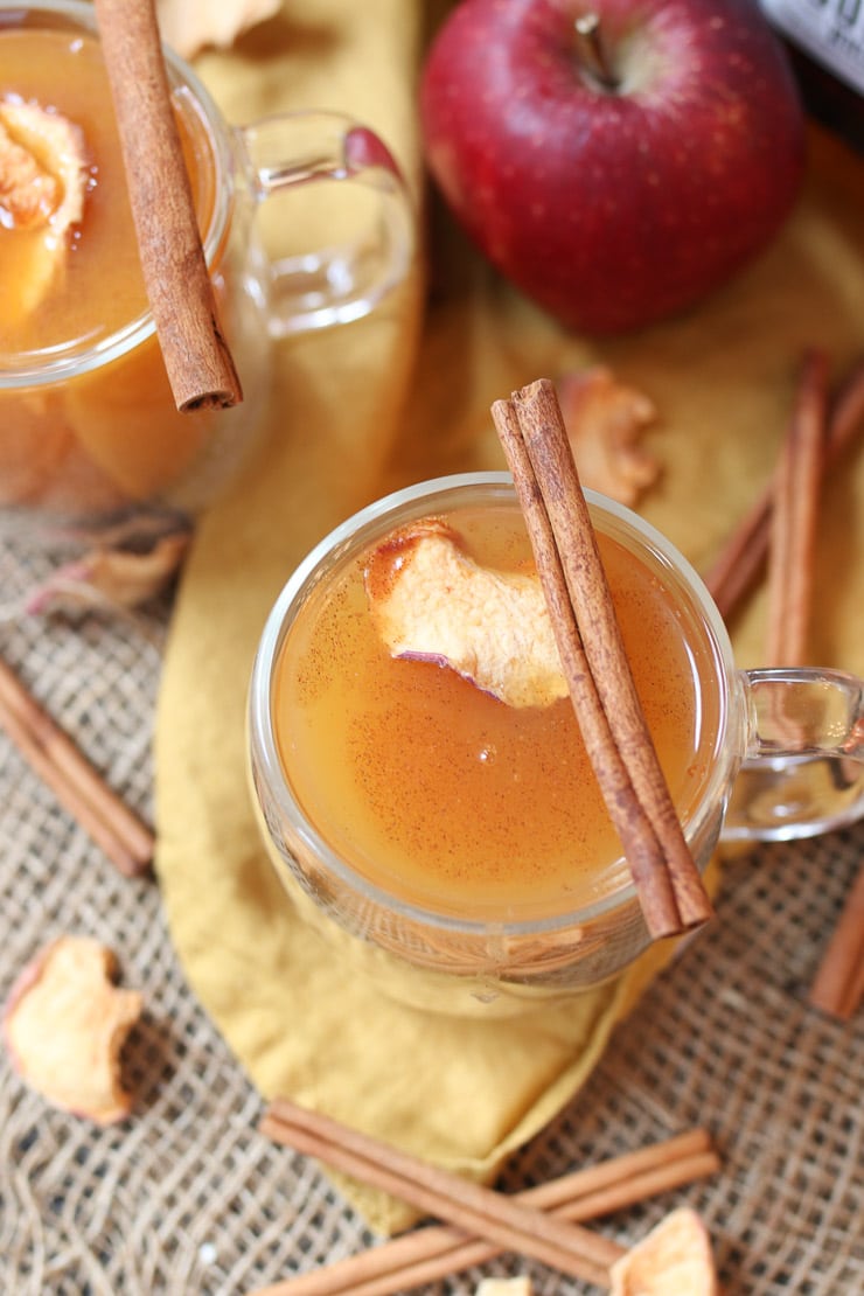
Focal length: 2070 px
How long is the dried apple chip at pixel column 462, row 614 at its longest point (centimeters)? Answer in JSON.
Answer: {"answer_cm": 3.6}
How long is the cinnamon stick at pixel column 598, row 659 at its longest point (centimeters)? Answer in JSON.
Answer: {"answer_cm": 8.2}
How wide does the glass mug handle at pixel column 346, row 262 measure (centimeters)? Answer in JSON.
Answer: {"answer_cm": 2.8}
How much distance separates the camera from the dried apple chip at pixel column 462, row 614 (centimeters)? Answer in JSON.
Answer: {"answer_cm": 31.5}
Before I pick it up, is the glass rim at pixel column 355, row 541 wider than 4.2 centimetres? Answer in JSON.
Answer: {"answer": true}
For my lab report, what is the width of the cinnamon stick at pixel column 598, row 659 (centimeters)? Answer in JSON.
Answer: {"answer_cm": 0.9}
